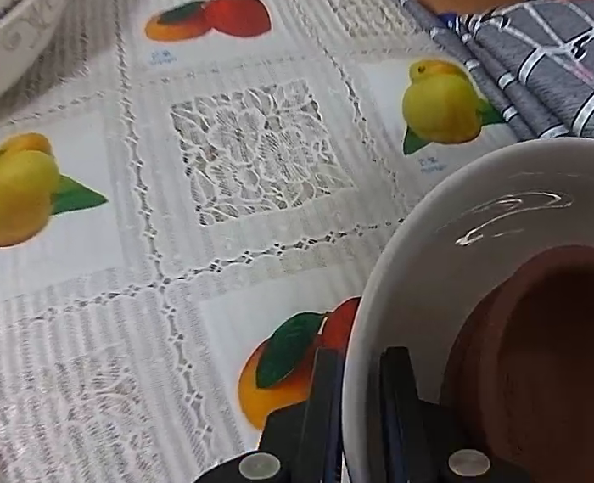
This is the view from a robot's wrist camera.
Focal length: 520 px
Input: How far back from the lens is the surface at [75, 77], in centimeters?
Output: Estimated at 28 centimeters.
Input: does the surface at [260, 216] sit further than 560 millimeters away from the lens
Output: no
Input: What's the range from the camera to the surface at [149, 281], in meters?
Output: Close to 0.22 meters.
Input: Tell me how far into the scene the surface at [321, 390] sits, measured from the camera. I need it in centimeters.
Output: Around 10 centimeters.
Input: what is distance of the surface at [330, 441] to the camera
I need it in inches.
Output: The surface at [330, 441] sits about 3 inches away.
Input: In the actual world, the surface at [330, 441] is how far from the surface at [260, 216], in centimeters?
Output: Around 17 centimeters, point to point.
